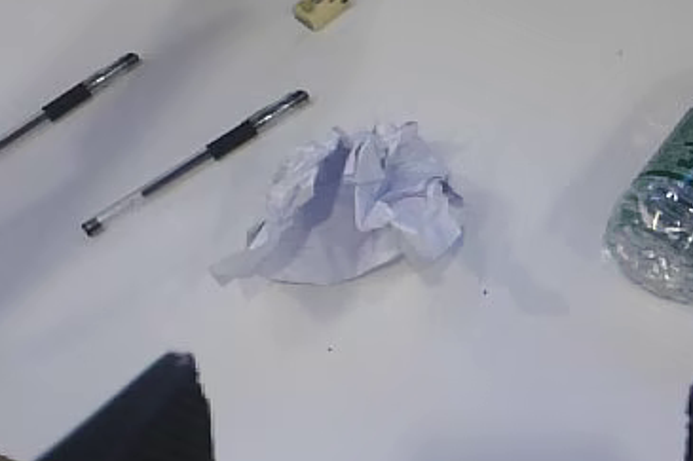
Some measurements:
Suppose the arm on whichever side of the frame is closer handles the bottle at (690, 211). Is that the right-side arm?
Answer:
yes
Splitting the photo down the middle, which half would be wrong to throw away if the bottle at (690, 211) is needed, left or right?
Answer:
right
